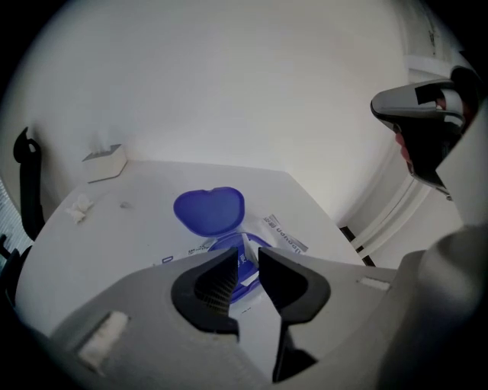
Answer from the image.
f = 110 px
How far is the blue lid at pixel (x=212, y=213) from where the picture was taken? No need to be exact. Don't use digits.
sixteen centimetres
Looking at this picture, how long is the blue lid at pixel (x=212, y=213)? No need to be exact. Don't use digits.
ten centimetres
